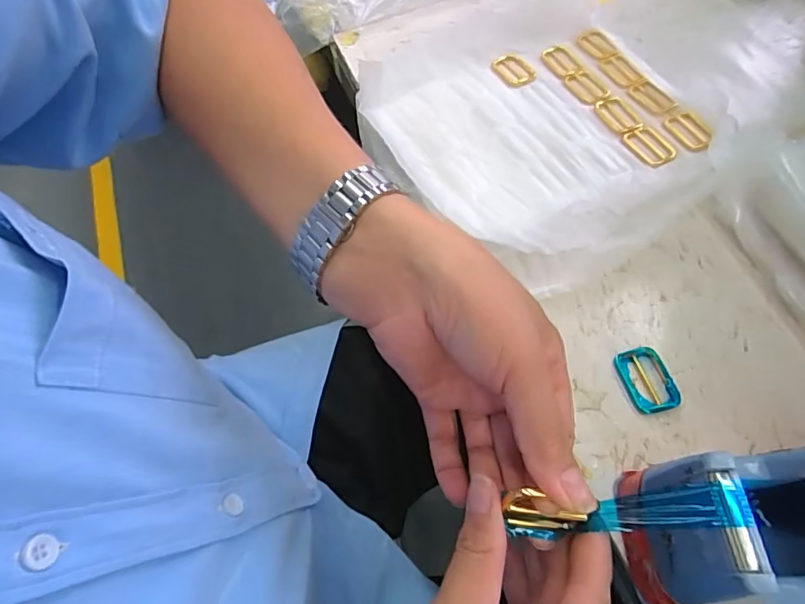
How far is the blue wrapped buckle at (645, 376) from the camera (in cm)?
32.9
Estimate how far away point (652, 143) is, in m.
0.431
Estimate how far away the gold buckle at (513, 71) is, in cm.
49.7
